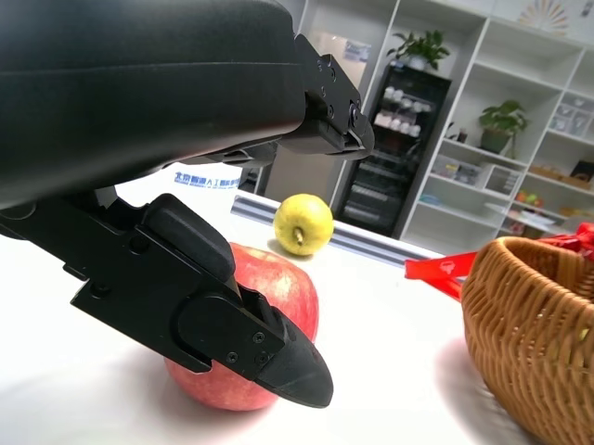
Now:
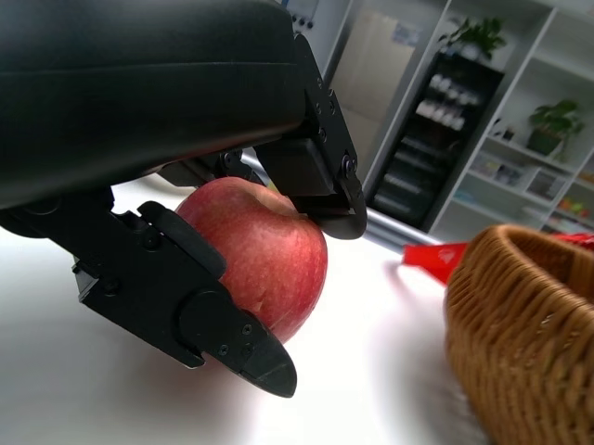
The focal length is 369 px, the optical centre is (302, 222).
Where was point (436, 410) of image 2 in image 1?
[470, 408]
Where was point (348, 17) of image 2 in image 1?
hidden
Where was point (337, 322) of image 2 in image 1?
[367, 341]
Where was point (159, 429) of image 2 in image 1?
out of view
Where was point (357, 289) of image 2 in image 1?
[374, 308]
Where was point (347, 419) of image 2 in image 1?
[403, 428]
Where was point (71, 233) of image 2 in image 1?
on the gripper
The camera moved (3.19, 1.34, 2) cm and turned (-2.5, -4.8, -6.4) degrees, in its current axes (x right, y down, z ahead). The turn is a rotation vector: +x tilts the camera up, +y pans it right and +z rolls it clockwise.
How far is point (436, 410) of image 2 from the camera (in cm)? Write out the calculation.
Match in image 1: (470, 408)
Lens distortion: small
With the camera's turn undone = (470, 408) rotated by (2.5, 4.8, 6.4) degrees = (483, 415)
Shift in x = 483 - 436 = 47 px
Pixels from centre = 483 - 302 = 181 px
Depth = (focal length × move right - pixels from centre × move ahead) / shift = (369 × 3.19 - 181 × 2) / 47 = (1177.11 - 362) / 47 = 815.11 / 47 = 17.3 cm
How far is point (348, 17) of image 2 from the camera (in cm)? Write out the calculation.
Match in image 1: hidden, so can't triangulate
Depth ≈ 231.4 cm
